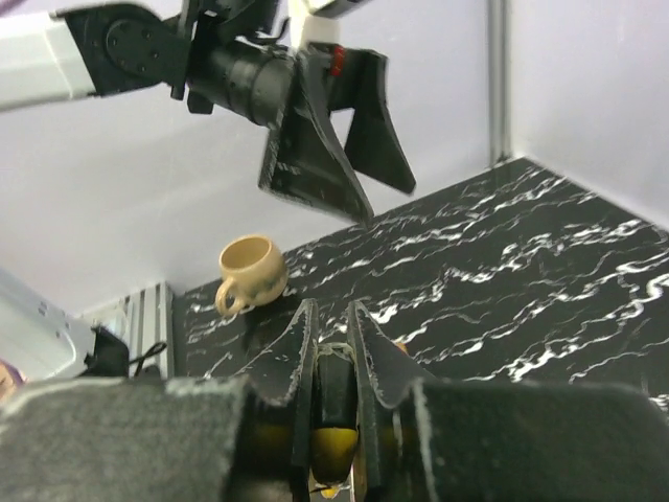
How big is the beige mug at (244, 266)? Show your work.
Actual size ≈ 11.1 cm
Edges: (235, 240), (257, 304)
Size in the image = √((257 - 235)² + (304 - 240)²) = 68 px
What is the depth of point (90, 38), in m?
0.273
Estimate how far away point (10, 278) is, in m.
0.383
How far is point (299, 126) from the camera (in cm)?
27.8
